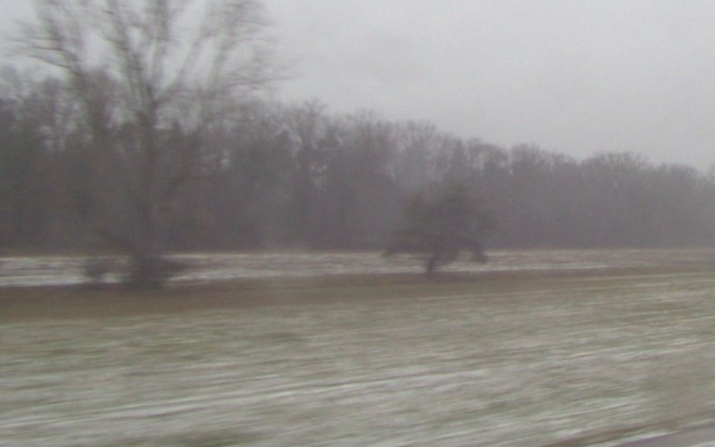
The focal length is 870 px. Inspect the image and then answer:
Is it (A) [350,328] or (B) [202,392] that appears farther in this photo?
(A) [350,328]

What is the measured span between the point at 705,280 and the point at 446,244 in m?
25.0

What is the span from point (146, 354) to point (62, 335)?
22.4ft

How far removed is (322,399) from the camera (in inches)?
927

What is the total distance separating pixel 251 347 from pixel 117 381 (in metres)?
8.04

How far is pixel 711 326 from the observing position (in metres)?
41.5

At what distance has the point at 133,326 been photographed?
40431mm

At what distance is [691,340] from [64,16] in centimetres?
3786

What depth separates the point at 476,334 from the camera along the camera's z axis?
38.3 m

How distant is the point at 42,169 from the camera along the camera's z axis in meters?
50.7

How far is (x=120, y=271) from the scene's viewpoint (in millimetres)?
55715

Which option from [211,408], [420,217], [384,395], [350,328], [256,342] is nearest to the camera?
[211,408]

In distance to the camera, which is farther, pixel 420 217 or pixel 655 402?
pixel 420 217

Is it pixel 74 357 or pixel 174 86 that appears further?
pixel 174 86

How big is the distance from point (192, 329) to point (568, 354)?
16637 mm

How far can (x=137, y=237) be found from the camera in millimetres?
57366

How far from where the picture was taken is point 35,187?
51126 mm

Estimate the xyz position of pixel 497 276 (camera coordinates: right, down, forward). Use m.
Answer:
(12.65, 4.53, 76.55)

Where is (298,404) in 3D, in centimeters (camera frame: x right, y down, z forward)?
(-149, 456, 2277)

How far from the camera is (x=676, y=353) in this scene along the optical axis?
3252cm

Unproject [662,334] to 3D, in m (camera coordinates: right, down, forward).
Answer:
(13.94, 4.89, 38.35)

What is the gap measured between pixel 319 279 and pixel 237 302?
1926 centimetres

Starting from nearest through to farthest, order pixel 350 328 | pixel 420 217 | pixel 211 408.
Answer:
pixel 211 408 < pixel 350 328 < pixel 420 217
